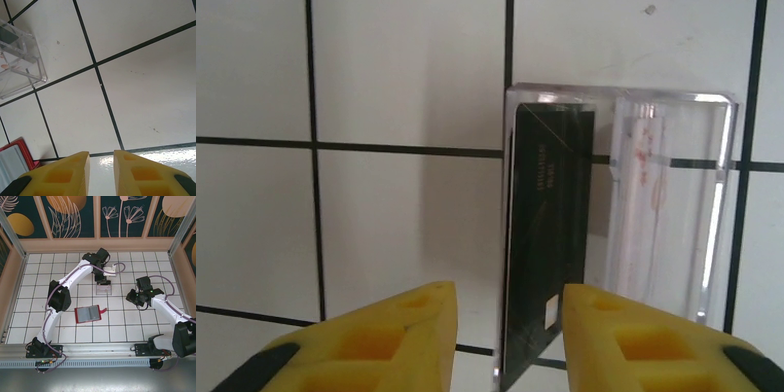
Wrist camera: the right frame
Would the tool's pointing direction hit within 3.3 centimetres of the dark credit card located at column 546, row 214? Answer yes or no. yes
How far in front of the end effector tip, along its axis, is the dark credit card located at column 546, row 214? ~4.3 centimetres
